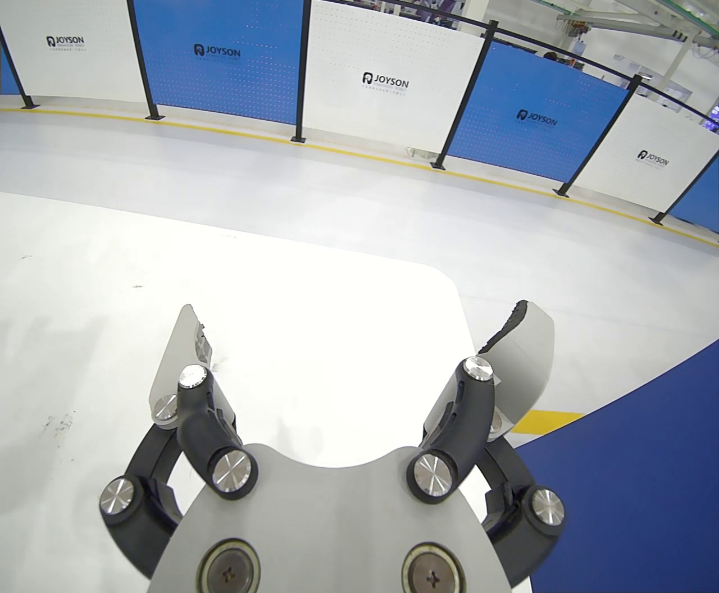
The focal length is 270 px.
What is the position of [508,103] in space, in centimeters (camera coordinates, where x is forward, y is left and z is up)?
(218.9, -134.2, 160.6)

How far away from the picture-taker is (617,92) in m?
2.048

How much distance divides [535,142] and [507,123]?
0.352 metres

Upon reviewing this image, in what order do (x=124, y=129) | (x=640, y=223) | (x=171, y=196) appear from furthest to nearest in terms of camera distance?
(x=640, y=223), (x=124, y=129), (x=171, y=196)

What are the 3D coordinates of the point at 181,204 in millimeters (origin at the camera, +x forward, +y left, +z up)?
(1532, 982, 497)

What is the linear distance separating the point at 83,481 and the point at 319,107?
2685mm

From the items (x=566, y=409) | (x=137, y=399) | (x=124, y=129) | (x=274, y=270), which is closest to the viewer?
(x=137, y=399)

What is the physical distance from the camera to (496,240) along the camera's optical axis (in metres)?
1.855

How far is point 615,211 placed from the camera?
278.4 centimetres

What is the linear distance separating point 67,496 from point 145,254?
0.919 ft

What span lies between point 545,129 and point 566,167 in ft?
1.605

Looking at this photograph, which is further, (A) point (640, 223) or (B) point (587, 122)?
(A) point (640, 223)

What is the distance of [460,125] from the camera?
2.326 m

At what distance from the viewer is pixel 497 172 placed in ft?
8.675

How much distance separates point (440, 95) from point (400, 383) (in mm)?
2655

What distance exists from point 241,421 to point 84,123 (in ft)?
10.641

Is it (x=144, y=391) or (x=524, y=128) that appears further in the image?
(x=524, y=128)

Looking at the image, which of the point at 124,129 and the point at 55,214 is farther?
the point at 124,129

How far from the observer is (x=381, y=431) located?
0.255 m

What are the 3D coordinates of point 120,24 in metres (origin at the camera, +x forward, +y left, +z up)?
(1.839, 1.796, 2.089)

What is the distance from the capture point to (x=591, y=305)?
155.2 centimetres

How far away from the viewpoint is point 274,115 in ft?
7.553

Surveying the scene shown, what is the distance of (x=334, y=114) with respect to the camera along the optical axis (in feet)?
7.524
